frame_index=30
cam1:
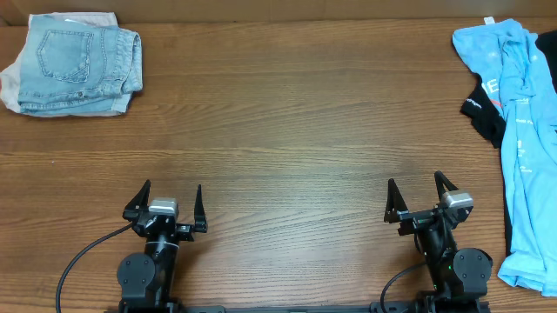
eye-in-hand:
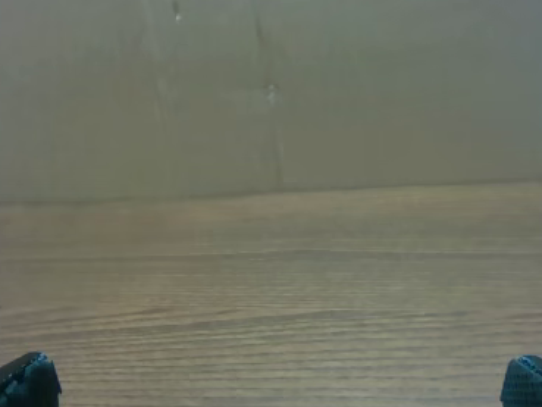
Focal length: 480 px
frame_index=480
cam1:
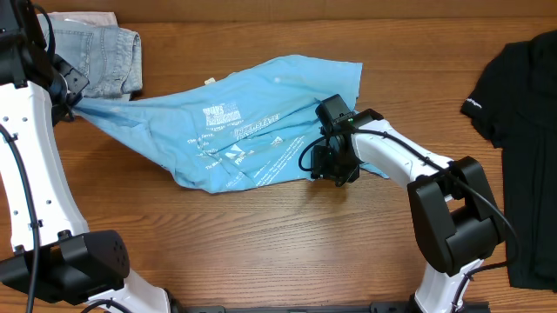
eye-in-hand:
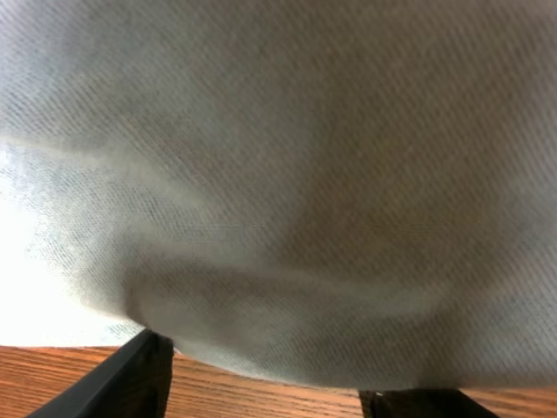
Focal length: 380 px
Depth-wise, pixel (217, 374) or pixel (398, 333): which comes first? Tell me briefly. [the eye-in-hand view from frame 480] Closer: pixel (398, 333)
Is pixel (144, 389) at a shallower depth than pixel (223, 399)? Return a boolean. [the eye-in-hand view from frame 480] true
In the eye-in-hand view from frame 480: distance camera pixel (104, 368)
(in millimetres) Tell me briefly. Around 67 mm.
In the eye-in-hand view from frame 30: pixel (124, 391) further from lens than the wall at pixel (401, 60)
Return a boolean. false
